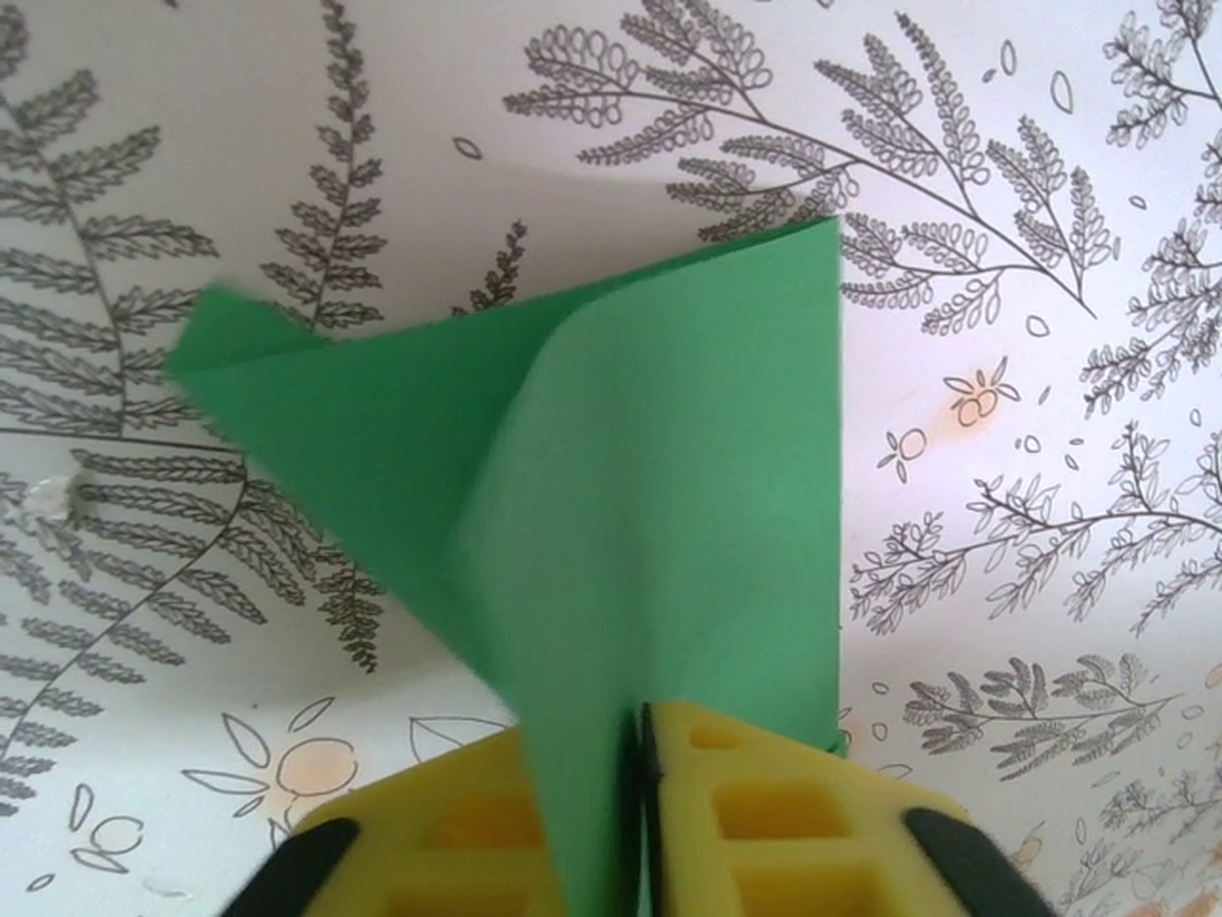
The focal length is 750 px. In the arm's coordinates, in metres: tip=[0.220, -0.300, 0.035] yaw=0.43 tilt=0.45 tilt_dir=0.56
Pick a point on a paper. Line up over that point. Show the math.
Paper: pixel (650, 478)
Spot straight below the gripper: (567, 637)
Offset right in the image ≈ 0.010 m
Offset up in the image ≈ 0.027 m
Image right, in the arm's axes = (cos(yaw), sin(yaw)) = (cos(0.43), sin(0.43)) = (0.909, 0.417)
Image up, in the arm's axes = (-sin(yaw), cos(yaw)) = (-0.417, 0.909)
Move = offset right × image right + offset up × image up = 0.010 × (0.909, 0.417) + 0.027 × (-0.417, 0.909) = (-0.002, 0.029) m
New position = tip + move = (0.220, -0.300) + (-0.002, 0.029) = (0.218, -0.271) m
Distance to move = √((-0.002)² + 0.029²) = 0.029 m
Lined up to begin with (within 0.02 m)? 0.029 ≥ 0.02, so no
